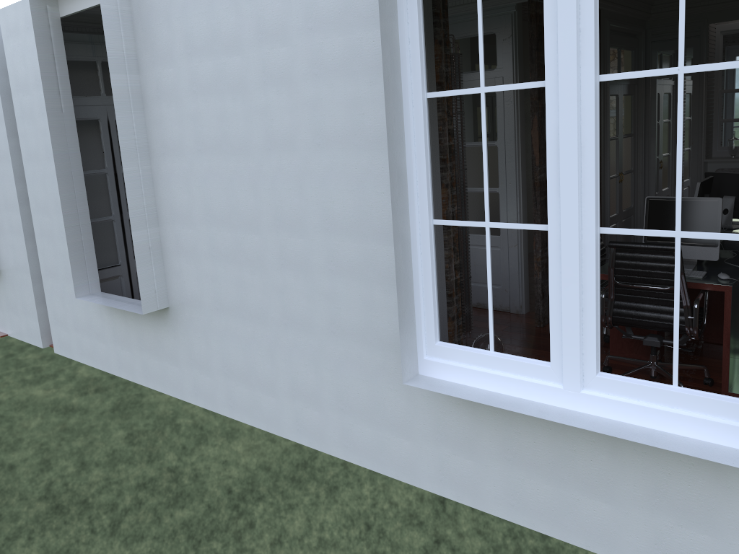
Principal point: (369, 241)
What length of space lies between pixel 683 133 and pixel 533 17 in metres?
4.79

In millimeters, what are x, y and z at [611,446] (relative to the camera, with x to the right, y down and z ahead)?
(982, 831, 2591)

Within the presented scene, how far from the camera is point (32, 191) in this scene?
5.54 metres

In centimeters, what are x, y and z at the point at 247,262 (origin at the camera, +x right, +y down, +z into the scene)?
(-74, 13, 386)

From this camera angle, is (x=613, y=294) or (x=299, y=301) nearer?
(x=299, y=301)

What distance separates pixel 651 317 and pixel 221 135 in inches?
114

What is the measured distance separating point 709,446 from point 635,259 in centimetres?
194

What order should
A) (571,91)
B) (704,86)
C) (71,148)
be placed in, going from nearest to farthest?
(571,91), (71,148), (704,86)

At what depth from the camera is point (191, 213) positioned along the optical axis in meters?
4.12

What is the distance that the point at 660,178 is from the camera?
8250 millimetres

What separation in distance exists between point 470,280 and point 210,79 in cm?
228

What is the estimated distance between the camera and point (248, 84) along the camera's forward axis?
3.56 m

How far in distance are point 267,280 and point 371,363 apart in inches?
33.2

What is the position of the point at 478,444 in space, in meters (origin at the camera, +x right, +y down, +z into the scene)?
(0.51, 0.96, 3.01)

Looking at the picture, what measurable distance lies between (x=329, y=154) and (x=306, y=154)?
17cm

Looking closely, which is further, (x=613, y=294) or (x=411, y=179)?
(x=613, y=294)

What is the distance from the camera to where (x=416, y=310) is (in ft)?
9.61

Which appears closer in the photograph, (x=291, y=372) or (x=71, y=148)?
(x=291, y=372)

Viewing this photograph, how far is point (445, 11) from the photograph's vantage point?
4270 millimetres

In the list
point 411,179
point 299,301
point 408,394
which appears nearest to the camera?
point 411,179

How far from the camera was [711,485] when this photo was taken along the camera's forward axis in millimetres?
2370

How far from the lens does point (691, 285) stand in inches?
159

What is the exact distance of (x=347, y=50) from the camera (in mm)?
3077
